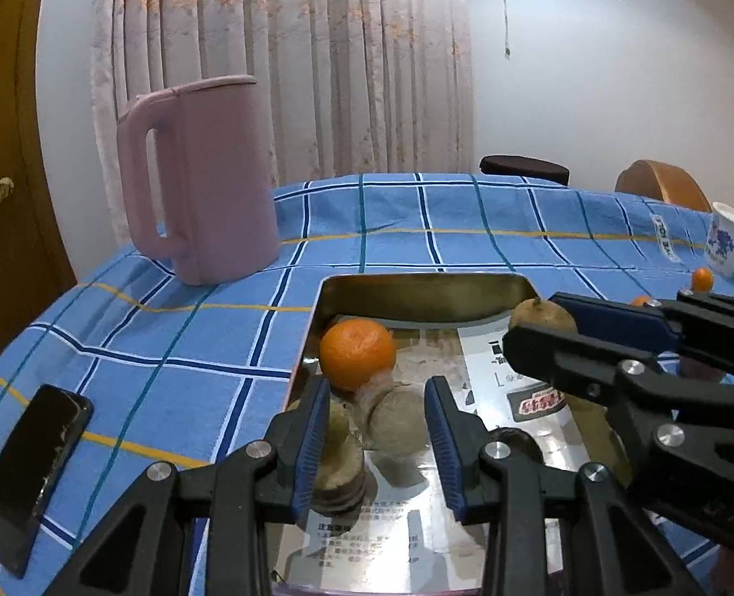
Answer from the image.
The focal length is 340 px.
camera depth of the spot at [490, 180]: 0.430m
camera depth of the spot at [314, 49]: 1.037m
camera depth of the tall pink jug at [197, 184]: 0.288m
camera depth of the spot at [400, 561]: 0.113m
camera depth of the shiny metal tray at [415, 289]: 0.242m
camera depth of the spot at [336, 40]: 1.120m
the spot at [373, 72] or the spot at [648, 255] nearer camera: The spot at [648, 255]
the tall pink jug at [197, 184] / the shiny metal tray at [415, 289] distance: 0.230m
